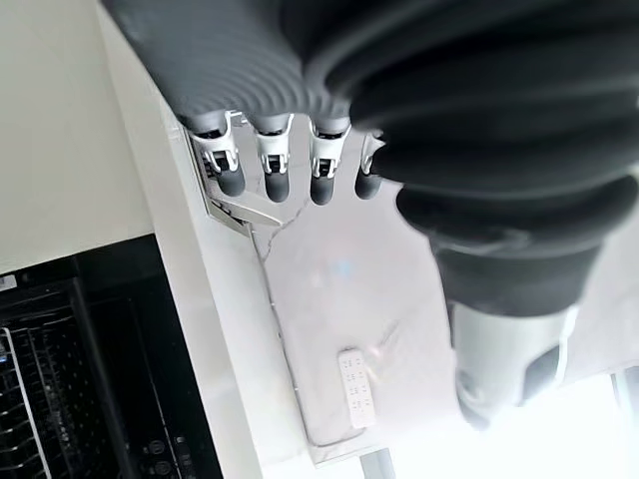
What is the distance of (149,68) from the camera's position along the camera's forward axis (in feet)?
0.236

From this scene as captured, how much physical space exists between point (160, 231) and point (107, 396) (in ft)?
0.646

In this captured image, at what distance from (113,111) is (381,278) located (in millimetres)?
711

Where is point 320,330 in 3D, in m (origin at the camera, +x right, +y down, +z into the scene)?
(-0.012, 0.210, 0.869)

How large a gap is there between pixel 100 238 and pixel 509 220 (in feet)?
1.321

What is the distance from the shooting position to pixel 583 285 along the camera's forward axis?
61mm

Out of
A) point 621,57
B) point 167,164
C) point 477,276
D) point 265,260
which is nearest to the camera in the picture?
point 621,57

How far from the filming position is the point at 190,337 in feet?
1.011

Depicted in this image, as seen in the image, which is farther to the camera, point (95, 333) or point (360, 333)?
point (360, 333)

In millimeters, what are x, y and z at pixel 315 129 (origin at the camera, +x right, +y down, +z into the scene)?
(-4, -51, 125)

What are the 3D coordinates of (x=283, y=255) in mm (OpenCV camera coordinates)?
(-118, -2, 861)

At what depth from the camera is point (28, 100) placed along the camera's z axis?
0.335 metres

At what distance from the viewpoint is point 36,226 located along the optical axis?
337mm

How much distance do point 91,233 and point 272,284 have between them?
0.536 meters

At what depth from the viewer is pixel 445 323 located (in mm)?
904

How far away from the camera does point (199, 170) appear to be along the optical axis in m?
0.393

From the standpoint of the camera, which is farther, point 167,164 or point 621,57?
point 167,164

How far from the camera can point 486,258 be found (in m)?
0.061

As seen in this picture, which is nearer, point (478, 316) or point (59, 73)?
point (478, 316)

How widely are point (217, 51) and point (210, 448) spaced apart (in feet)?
1.285

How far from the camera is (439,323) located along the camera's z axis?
902mm

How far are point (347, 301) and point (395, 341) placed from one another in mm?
182

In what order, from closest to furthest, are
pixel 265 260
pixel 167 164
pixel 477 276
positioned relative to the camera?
pixel 477 276, pixel 167 164, pixel 265 260
